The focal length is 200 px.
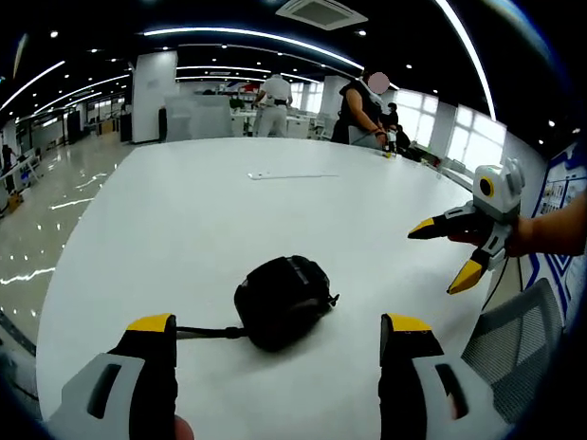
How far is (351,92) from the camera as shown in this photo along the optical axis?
129.5cm

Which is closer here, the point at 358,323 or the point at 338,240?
the point at 358,323

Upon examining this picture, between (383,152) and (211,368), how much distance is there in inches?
69.08

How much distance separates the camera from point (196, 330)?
0.162 m

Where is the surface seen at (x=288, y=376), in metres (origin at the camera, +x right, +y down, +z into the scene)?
(-0.003, 0.148, 0.147)

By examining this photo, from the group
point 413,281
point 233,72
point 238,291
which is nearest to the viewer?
point 238,291

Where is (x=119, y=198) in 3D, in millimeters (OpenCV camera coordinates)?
(-413, -54, 345)

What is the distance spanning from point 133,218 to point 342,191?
52.5 centimetres

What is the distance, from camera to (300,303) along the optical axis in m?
0.149

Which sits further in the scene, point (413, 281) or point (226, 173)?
point (226, 173)

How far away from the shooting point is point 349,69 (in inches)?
171.00

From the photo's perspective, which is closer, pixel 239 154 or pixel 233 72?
pixel 239 154

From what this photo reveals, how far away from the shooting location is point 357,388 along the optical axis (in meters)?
0.140

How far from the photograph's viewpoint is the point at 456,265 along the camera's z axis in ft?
1.105

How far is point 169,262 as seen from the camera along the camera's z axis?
0.238 m

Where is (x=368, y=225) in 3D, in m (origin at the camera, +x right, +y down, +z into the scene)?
(0.162, 0.011, 0.415)

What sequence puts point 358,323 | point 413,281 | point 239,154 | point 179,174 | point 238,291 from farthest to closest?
point 239,154, point 179,174, point 413,281, point 358,323, point 238,291

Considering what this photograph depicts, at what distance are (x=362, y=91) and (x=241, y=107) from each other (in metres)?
2.589

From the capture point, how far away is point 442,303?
24.2 centimetres

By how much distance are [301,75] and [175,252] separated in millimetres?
7139

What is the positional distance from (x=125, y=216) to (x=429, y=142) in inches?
237.36

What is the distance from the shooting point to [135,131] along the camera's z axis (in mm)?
2959

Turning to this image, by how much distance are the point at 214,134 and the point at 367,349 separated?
4.085 feet
